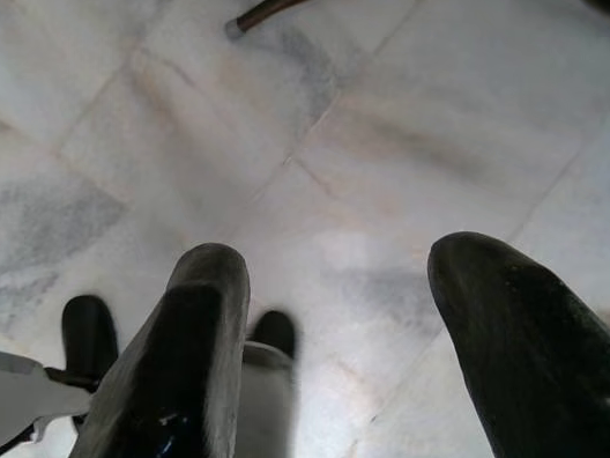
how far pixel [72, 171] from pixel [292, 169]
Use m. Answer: Approx. 0.316 m.
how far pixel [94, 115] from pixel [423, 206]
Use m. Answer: Approx. 0.493 m.
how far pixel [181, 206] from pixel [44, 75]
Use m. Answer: Approx. 0.281 m.
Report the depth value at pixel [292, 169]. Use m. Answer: Approx. 0.674 m.
